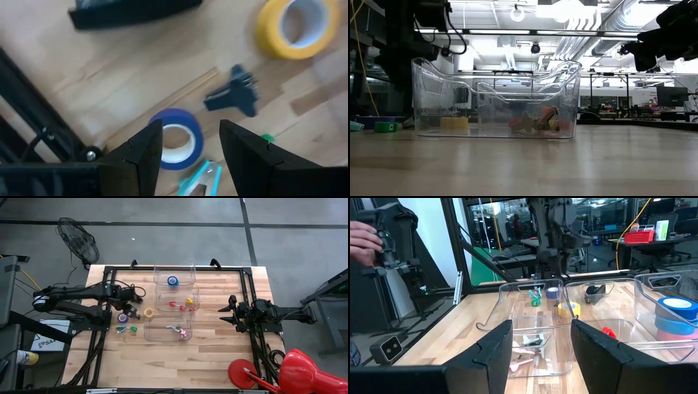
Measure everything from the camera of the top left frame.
From the gripper's perspective, how far above or below its aim is the blue tape roll located at (176, 138), in centimeters? Round it.
Down 6 cm
The small black staple remover located at (234, 98) sits on which side of the fingers, left or right?
Right
Determine whether the yellow tape roll located at (296, 27) is within 9 cm of the end-effector fingertips. Write 1 for yes and 0 for no.
0
How far does the arm still need to advance before the fingertips are even with the small black staple remover located at (234, 98), in centimeters? Round it.
5 cm
What's the forward offset of the blue tape roll located at (176, 138) from the fingertips along the tool axis, in centimeters? Round it.
8 cm
How much left-right adjustment before the fingers are lined up with the blue tape roll located at (176, 138), in centimeters? Round it.
Left 1 cm
